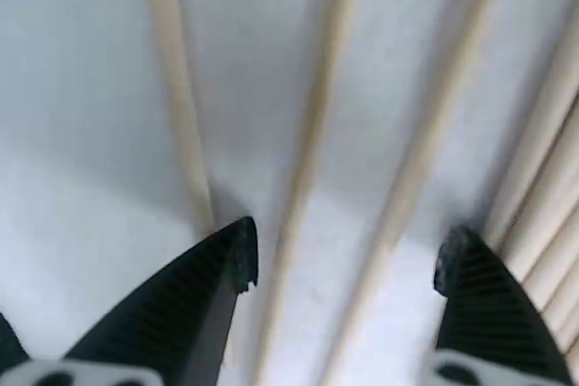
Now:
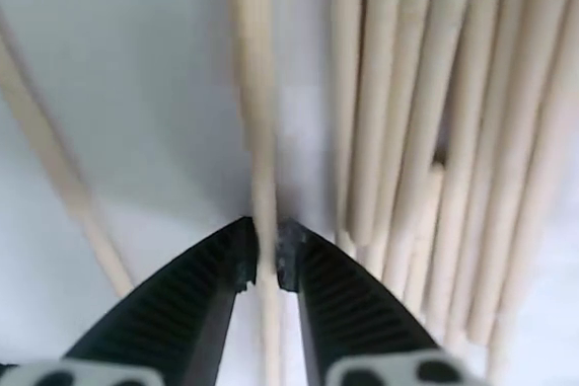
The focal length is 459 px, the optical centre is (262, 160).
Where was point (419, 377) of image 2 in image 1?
on the gripper
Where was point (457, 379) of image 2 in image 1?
on the gripper
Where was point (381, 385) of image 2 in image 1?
on the gripper
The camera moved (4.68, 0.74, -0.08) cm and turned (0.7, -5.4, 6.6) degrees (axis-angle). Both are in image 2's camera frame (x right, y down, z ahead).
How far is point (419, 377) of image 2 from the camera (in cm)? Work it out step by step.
Match in image 1: it moves with the camera, so can't triangulate
Depth ≈ 7.4 cm
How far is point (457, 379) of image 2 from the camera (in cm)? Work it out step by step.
Match in image 1: it moves with the camera, so can't triangulate
Depth ≈ 7.4 cm
